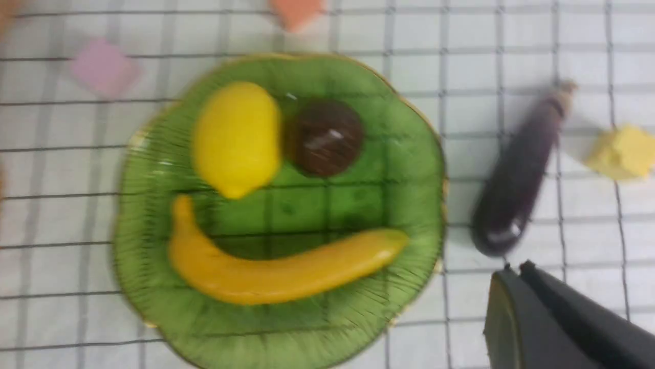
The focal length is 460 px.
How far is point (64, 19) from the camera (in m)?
0.41
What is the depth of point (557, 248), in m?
0.38
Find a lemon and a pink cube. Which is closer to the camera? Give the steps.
Lemon: at (237, 152), depth ~ 31.1 cm
Pink cube: at (105, 70), depth ~ 37.7 cm
Compare the depths: 31.1 < 37.7
Answer: lemon
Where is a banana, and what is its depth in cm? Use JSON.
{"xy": [239, 281], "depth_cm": 32.1}
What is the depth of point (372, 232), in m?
0.34
